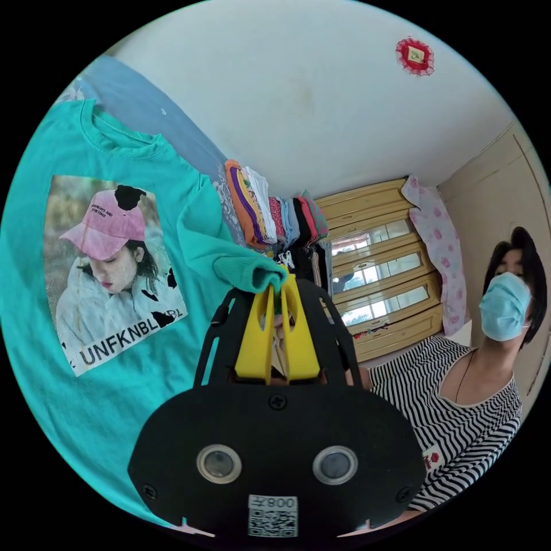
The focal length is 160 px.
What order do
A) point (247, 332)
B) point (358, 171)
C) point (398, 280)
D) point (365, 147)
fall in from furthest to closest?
1. point (398, 280)
2. point (358, 171)
3. point (365, 147)
4. point (247, 332)

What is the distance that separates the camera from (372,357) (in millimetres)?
1753

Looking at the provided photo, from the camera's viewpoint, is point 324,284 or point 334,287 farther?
point 334,287

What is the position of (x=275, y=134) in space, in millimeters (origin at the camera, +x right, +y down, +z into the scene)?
(-18, -879, 742)

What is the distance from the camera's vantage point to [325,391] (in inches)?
1.95

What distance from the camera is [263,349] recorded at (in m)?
0.071

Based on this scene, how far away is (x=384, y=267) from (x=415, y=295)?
59.9 centimetres

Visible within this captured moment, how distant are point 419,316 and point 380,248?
1066mm

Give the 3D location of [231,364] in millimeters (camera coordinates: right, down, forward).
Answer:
(-21, 37, 64)

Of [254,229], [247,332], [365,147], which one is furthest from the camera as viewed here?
[365,147]

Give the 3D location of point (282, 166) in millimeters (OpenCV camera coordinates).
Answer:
(27, -886, 1094)

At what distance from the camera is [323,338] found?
0.246 ft

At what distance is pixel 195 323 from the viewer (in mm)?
321

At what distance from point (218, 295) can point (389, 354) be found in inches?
89.57

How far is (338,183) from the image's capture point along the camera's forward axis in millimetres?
1577

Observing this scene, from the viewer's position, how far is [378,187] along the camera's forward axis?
1608 mm

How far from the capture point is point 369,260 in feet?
5.666

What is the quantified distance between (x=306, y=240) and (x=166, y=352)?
4.388ft

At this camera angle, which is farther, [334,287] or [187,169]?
[334,287]

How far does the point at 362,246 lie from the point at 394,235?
0.451 meters

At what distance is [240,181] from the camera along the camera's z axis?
0.722 m

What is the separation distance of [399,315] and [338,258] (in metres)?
1.090

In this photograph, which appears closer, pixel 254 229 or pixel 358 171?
pixel 254 229
